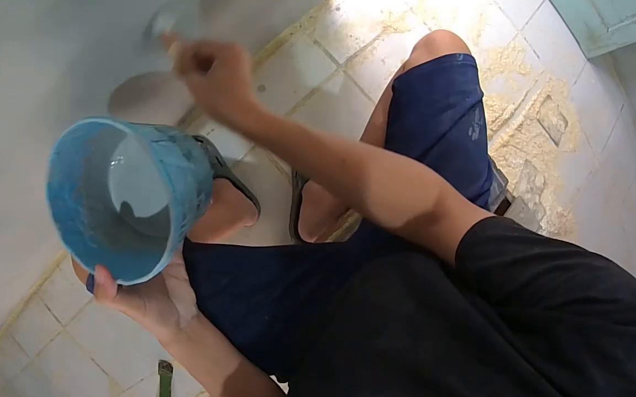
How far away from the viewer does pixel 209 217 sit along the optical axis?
2.217ft

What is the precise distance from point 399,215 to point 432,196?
0.045 m

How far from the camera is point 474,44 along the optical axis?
0.911 metres

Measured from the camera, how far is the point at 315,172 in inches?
15.30

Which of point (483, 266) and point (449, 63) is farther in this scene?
point (449, 63)

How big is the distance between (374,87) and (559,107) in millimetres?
714

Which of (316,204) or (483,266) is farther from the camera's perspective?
(316,204)

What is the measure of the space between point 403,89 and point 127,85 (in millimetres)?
444

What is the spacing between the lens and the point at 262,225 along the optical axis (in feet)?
2.914

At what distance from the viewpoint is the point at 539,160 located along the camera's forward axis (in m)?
0.967

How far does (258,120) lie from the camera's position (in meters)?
0.364

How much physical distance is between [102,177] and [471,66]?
566 mm

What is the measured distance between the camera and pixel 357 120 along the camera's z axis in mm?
881

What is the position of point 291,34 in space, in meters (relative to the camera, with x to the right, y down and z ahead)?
(-0.064, -0.445, 0.847)

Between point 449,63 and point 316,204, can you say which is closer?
point 449,63

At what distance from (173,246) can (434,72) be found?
447mm

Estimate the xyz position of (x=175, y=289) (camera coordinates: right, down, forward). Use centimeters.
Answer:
(-15.2, 10.3, 33.9)

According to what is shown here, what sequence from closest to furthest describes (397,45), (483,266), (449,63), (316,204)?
(483,266) → (449,63) → (316,204) → (397,45)

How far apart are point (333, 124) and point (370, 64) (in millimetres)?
201

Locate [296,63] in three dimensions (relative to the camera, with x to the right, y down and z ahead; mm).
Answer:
(-53, -358, 857)

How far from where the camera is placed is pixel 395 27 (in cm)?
87.1

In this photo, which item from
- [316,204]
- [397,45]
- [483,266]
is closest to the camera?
[483,266]

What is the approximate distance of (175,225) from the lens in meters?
0.250
